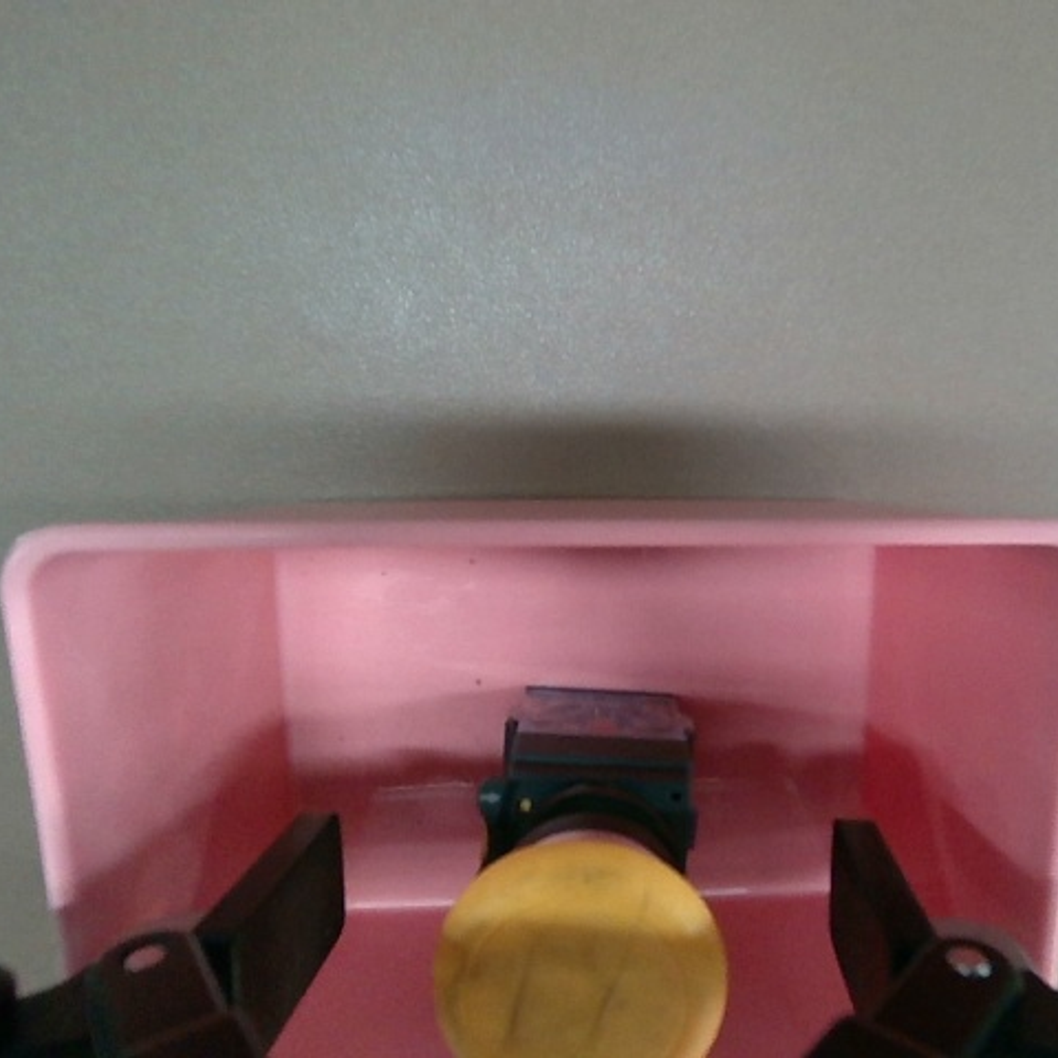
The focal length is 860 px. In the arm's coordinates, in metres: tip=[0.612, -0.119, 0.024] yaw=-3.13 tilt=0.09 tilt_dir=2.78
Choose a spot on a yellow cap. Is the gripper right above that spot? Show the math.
Yellow cap: at (580, 946)
Where the gripper would land: (595, 842)
Gap right in the image ≈ -0.003 m
Gap up in the image ≈ 0.015 m, ignoring height (the point only appears below the landing spot because of the viewpoint)
Image right, in the arm's axes = (cos(yaw), sin(yaw)) = (cos(-3.13), sin(-3.13)) = (-1.000, -0.012)
Image up, in the arm's axes = (-sin(yaw), cos(yaw)) = (0.012, -1.000)
Move = gap right × image right + gap up × image up = -0.003 × (-1.000, -0.012) + 0.015 × (0.012, -1.000) = (0.003, -0.015) m
Target = tip + move = (0.612, -0.119) + (0.003, -0.015) = (0.615, -0.134) m
Distance to move = √(0.003² + (-0.015)²) = 0.015 m
Lined up (within 0.02 m)? 0.015 < 0.02, so yes
